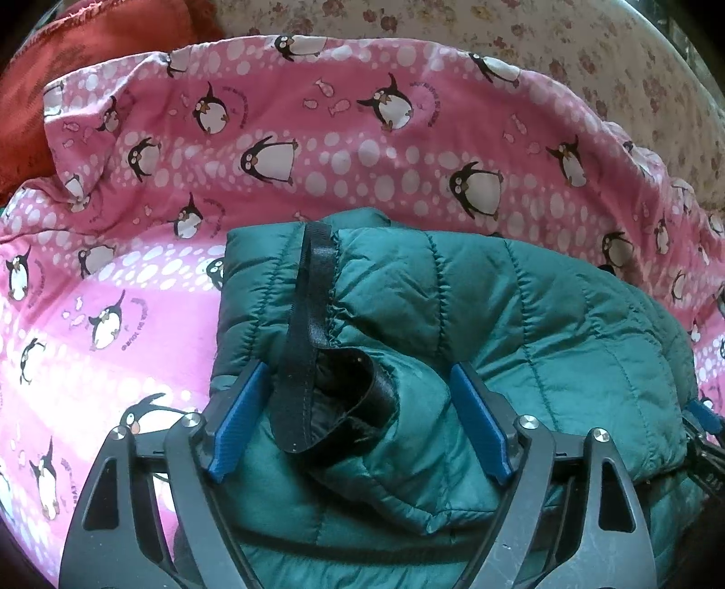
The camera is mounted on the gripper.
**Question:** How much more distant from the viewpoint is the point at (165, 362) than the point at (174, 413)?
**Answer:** 2.0 centimetres

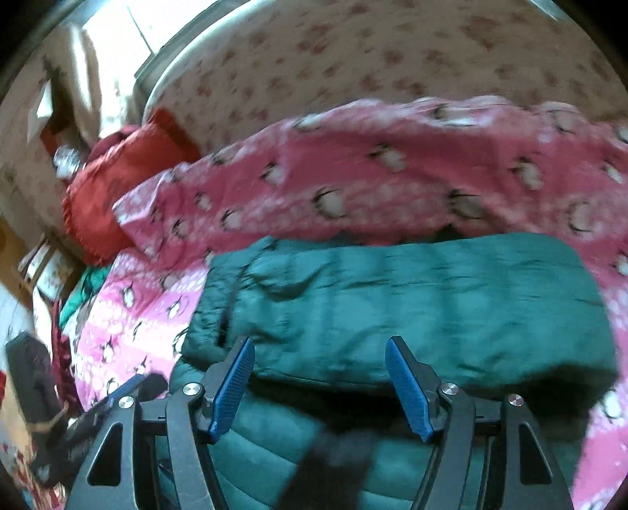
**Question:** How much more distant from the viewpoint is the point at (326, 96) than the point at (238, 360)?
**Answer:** 19.2 centimetres

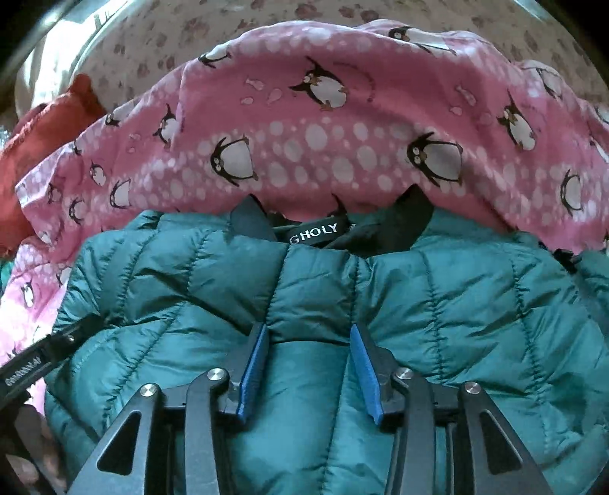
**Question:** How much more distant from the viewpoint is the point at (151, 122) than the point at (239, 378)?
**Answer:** 13.1 centimetres

